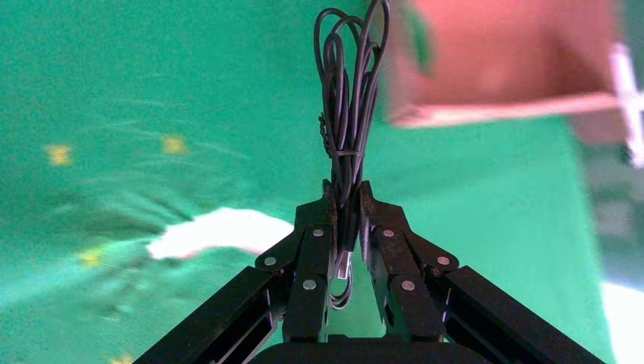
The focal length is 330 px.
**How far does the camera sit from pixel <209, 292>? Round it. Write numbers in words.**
Nine inches

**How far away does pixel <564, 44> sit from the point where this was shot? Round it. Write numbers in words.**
Twelve inches

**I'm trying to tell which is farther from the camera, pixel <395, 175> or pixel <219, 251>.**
Pixel <395, 175>

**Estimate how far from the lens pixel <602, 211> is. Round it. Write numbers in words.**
Thirteen inches

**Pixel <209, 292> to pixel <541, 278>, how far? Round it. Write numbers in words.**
Eleven inches

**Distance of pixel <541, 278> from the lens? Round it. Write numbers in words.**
Twelve inches

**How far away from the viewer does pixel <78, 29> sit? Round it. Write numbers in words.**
Eight inches

